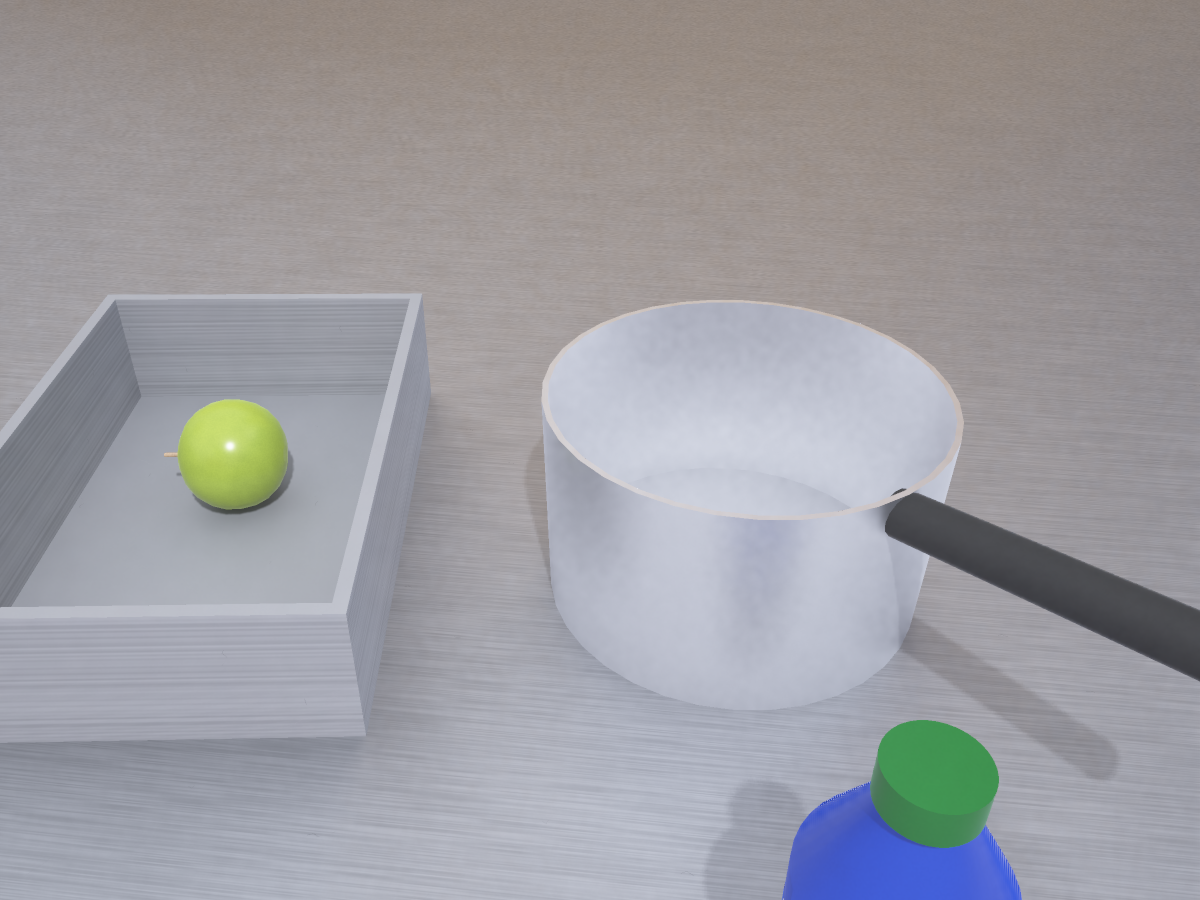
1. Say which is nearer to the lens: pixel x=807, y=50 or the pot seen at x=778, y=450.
the pot seen at x=778, y=450
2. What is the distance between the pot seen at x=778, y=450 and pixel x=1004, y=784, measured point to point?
23.7 cm
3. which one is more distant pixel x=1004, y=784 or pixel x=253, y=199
pixel x=253, y=199
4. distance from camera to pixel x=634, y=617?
48.5 cm
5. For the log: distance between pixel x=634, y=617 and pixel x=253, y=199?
71.3 cm
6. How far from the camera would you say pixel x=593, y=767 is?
46.9 cm
